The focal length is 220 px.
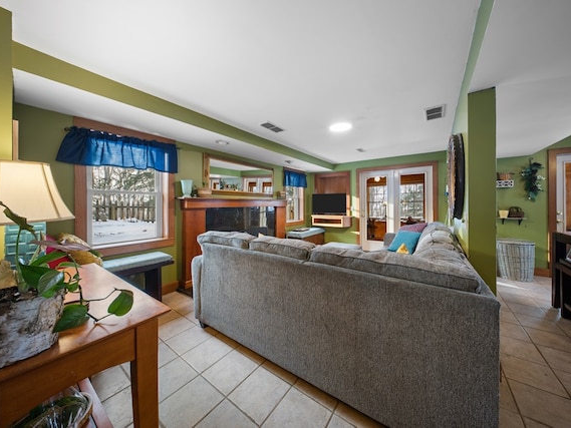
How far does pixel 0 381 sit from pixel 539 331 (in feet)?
11.6

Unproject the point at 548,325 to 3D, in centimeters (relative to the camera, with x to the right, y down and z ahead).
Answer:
(256, 109, 221)

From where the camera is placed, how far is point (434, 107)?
8.25ft

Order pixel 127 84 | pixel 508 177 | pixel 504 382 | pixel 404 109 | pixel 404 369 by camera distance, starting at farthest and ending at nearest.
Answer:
pixel 508 177, pixel 404 109, pixel 127 84, pixel 504 382, pixel 404 369

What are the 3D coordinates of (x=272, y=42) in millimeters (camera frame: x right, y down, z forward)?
(-92, -1178, 1538)

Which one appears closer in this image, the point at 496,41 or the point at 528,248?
the point at 496,41

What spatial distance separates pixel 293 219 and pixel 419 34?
448 centimetres

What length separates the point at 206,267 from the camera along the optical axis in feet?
6.65

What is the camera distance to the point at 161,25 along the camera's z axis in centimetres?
139

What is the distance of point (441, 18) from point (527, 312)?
306 cm

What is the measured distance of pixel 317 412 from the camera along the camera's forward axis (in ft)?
4.24

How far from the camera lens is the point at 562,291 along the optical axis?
7.81 feet

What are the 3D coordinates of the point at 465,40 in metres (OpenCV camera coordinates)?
(1.20, -1.16, 1.51)

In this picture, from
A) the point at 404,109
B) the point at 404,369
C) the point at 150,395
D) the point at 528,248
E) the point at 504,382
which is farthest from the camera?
the point at 528,248

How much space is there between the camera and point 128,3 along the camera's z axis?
48.7 inches

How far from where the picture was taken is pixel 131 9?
127 cm

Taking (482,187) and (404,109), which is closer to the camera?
(482,187)

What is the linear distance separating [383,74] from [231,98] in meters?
1.45

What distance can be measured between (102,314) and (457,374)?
151cm

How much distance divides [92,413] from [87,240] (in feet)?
6.35

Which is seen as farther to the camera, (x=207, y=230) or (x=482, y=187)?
(x=207, y=230)

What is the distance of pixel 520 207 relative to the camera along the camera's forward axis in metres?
3.95

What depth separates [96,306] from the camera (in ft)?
3.14
